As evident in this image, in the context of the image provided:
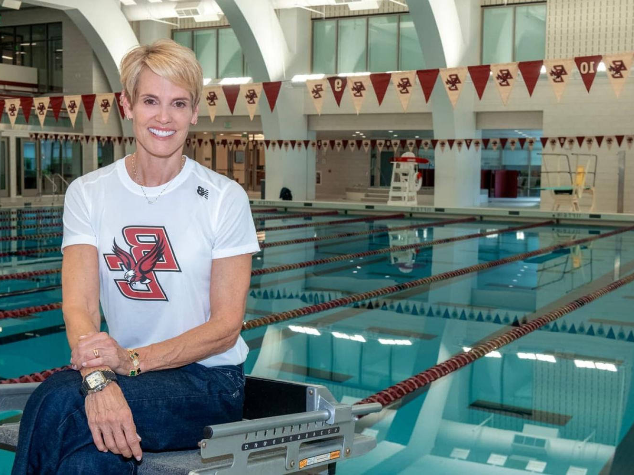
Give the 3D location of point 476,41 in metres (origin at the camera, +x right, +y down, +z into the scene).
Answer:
(3.99, -4.92, 20.11)

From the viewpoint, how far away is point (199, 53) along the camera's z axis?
24745mm

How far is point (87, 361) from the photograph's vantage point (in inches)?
70.1

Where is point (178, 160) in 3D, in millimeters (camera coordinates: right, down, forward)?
(-363, -202, 2096)

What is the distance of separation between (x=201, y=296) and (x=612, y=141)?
1818 centimetres

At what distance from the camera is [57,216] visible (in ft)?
51.0

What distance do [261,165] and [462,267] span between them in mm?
23101

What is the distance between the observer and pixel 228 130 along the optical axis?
81.0 feet

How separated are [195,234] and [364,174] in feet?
89.0

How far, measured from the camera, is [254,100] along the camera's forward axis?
51.7ft

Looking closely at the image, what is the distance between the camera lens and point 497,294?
7.13 m

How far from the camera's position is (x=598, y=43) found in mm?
18914

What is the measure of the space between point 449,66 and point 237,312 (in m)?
17.5

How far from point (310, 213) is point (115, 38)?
8372 mm

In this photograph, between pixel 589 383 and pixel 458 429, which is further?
pixel 589 383

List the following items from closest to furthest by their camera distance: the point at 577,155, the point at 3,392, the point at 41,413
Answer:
1. the point at 41,413
2. the point at 3,392
3. the point at 577,155

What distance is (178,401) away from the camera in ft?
6.19

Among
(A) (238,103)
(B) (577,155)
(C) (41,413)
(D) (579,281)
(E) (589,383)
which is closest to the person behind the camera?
(C) (41,413)

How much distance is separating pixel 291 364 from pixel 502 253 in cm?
635

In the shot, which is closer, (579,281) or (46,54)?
(579,281)

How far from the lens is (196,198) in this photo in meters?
2.03

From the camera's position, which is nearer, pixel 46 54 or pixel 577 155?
pixel 577 155

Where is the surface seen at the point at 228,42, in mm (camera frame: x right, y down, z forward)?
(-2661, -5903, 24114)
